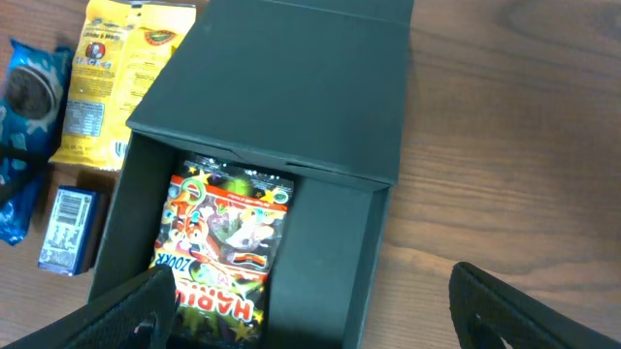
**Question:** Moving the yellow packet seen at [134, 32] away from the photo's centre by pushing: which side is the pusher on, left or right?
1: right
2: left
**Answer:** 1

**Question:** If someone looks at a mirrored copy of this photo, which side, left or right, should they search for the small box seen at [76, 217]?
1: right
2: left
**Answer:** 1

